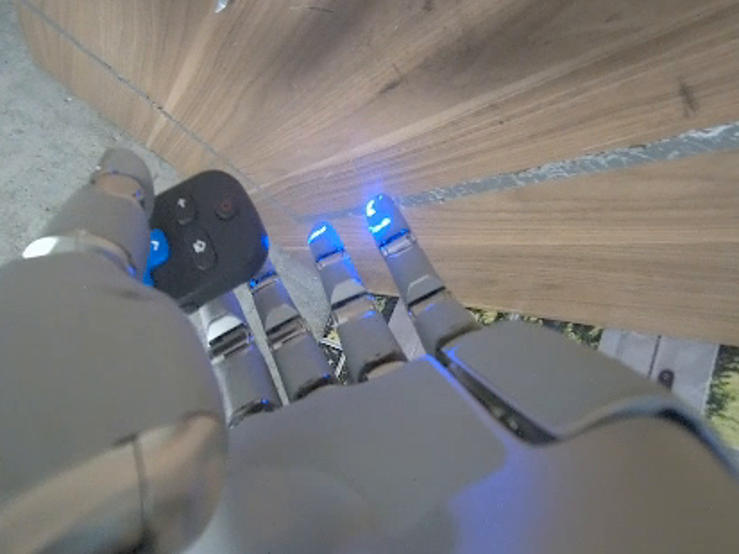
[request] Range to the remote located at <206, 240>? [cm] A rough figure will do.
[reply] Approx. 12 cm
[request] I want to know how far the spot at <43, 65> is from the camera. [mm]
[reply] Approx. 611 mm
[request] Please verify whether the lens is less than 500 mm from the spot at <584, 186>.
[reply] Yes
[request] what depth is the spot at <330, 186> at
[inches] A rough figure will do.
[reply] Approx. 20 in
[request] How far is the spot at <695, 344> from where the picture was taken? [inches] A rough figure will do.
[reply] Approx. 18 in
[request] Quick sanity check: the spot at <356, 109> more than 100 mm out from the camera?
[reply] Yes
